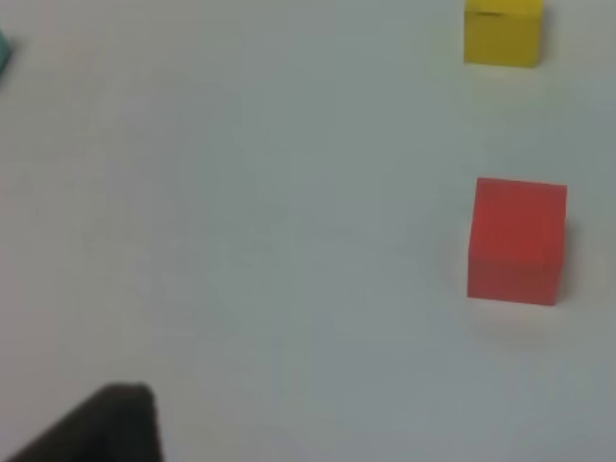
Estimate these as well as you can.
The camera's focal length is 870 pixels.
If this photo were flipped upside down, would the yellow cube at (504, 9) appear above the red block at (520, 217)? no
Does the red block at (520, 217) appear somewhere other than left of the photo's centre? yes
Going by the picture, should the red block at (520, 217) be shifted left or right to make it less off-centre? left
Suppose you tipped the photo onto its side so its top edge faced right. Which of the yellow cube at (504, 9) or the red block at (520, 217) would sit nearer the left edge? the red block
